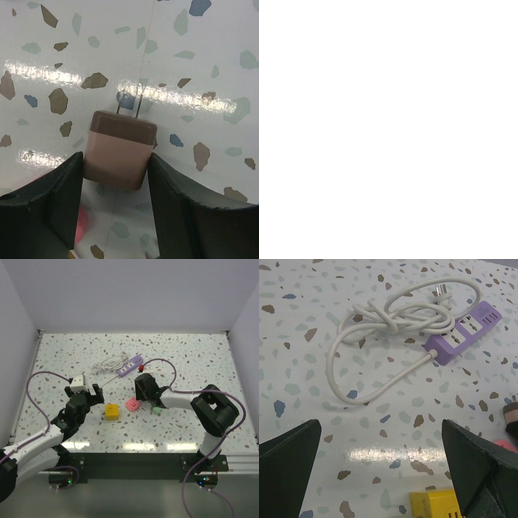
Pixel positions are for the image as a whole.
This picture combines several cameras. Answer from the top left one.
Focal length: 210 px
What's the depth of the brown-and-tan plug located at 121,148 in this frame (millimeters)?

129

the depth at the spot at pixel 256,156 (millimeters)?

156

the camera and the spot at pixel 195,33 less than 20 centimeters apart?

yes

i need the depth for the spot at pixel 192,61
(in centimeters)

15.1

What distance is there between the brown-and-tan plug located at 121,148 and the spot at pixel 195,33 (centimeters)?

9.5

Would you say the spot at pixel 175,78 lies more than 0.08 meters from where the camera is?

yes

